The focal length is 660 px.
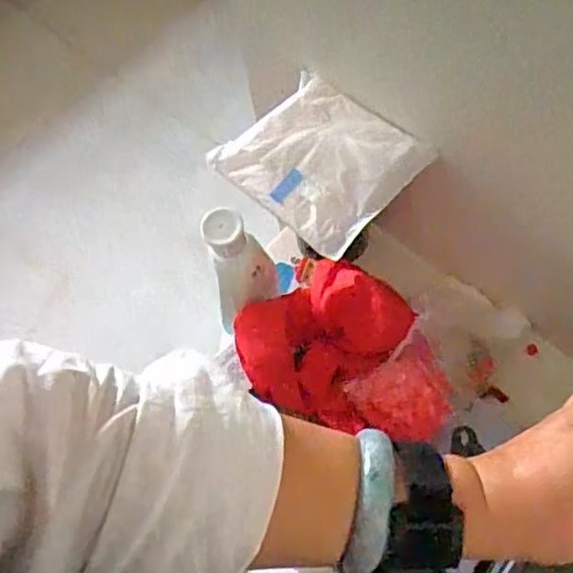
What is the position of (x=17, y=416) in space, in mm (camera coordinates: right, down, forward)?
(-106, 51, 268)

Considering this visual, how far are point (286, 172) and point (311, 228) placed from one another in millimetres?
46

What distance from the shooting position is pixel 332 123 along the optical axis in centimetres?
47.3

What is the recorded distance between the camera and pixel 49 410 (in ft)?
0.899

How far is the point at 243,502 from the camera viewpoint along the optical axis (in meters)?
0.294

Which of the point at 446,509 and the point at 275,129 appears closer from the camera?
the point at 446,509

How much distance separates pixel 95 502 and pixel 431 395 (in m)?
0.277

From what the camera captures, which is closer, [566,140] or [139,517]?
[139,517]

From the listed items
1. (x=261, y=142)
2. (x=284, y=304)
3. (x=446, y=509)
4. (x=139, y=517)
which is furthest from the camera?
(x=284, y=304)

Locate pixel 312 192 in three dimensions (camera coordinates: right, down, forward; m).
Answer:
(0.018, -0.064, 0.448)

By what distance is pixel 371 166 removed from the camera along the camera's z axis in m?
0.460

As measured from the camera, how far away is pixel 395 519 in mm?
315

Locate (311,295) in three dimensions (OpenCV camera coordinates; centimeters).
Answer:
(2.0, 0.7, 51.4)

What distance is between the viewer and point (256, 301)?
1.701ft

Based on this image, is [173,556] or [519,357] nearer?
[173,556]

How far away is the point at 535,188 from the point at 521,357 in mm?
145

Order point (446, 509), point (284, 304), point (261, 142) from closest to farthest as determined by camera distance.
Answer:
1. point (446, 509)
2. point (261, 142)
3. point (284, 304)

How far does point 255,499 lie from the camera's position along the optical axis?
0.970ft

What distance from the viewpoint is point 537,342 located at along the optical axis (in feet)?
1.820

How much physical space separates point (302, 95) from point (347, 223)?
0.368 ft

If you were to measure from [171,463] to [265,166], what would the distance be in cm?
24.0

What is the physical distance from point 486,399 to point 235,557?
0.295m

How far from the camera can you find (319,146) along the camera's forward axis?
0.463 meters
